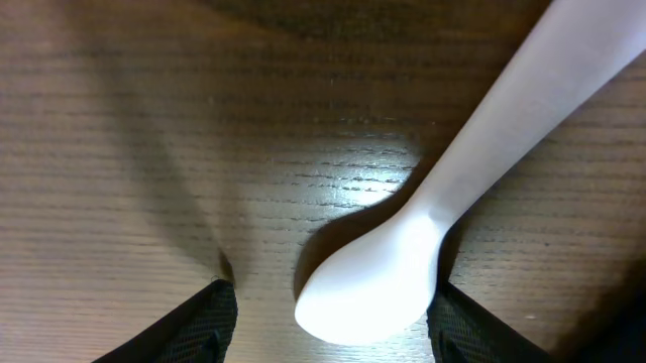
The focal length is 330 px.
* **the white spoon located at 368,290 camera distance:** 83 mm
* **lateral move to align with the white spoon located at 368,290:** right by 12 mm
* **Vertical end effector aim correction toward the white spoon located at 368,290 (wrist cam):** up
